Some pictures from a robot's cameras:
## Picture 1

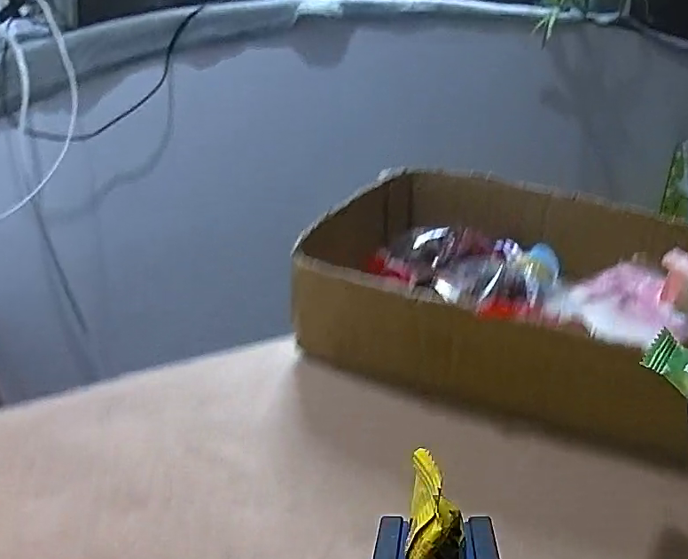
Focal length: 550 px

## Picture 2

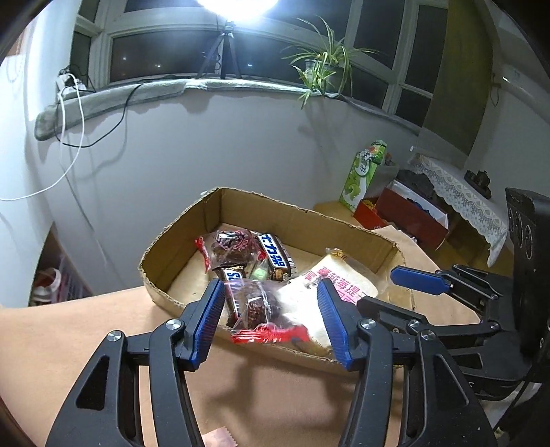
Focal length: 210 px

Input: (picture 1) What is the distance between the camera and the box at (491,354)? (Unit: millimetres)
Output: 233
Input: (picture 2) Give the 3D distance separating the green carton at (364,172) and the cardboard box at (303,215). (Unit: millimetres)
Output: 633
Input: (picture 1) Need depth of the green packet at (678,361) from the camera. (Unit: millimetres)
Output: 146
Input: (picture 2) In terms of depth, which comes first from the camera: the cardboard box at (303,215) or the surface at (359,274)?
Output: surface at (359,274)
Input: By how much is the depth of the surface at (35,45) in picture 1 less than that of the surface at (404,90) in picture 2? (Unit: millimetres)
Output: 894
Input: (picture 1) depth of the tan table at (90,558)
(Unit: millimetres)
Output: 189
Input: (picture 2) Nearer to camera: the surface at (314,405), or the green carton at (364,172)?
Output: surface at (314,405)
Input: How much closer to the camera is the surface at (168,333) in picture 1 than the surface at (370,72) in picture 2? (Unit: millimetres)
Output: 529
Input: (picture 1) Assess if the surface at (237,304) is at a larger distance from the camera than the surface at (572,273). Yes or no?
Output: yes
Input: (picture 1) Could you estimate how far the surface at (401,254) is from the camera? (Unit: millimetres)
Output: 339
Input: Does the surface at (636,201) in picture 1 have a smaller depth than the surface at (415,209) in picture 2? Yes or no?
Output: no
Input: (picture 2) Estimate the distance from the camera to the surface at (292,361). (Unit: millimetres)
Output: 162
